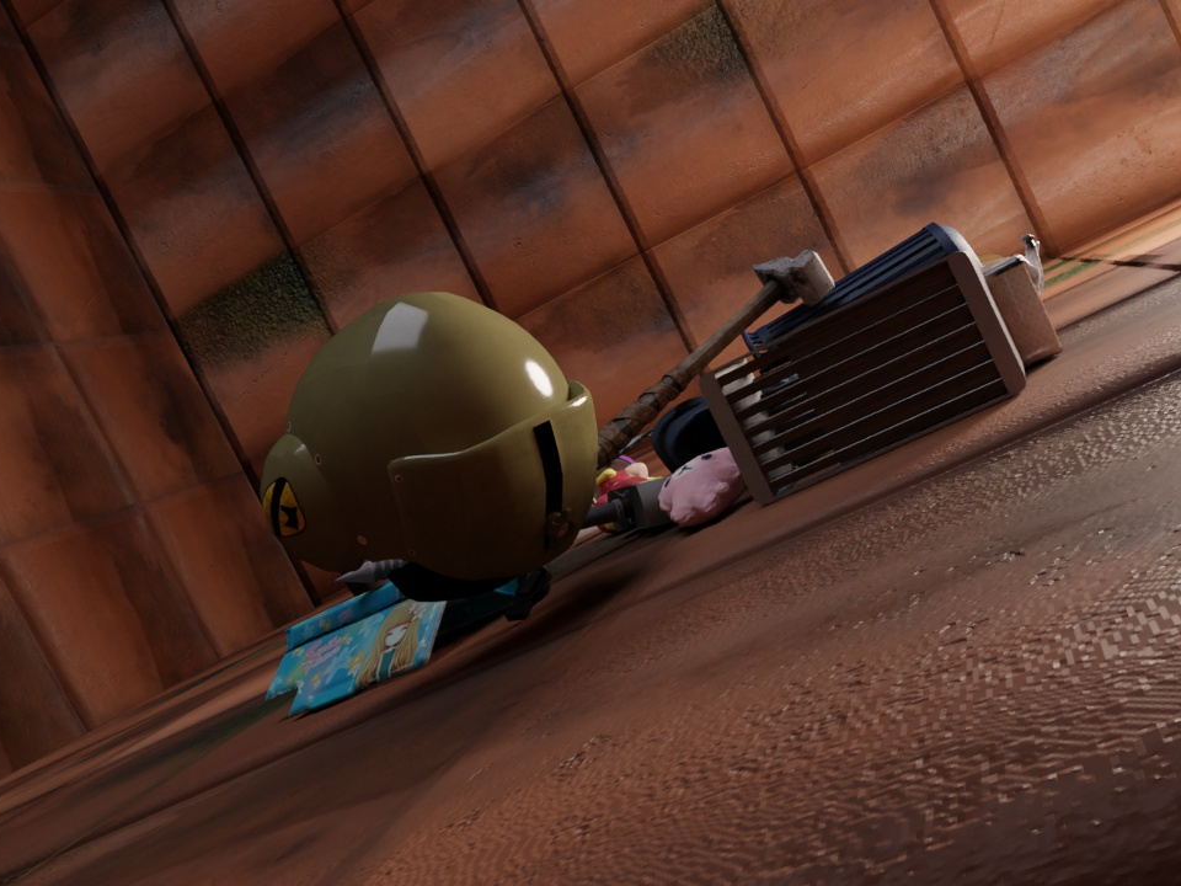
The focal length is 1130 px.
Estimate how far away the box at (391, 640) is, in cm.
103.3
